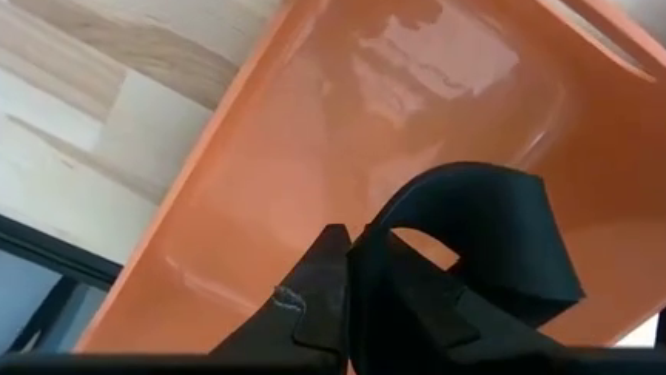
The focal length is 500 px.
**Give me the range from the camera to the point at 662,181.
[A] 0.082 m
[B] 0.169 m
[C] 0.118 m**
B

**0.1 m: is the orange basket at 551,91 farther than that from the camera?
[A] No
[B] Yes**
B

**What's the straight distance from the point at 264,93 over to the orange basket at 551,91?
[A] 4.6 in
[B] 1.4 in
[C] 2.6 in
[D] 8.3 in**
A

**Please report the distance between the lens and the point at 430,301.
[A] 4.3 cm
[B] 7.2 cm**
B

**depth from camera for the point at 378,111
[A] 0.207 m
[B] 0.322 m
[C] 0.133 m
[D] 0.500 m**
A

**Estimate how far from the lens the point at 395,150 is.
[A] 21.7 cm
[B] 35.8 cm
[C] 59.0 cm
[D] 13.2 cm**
A

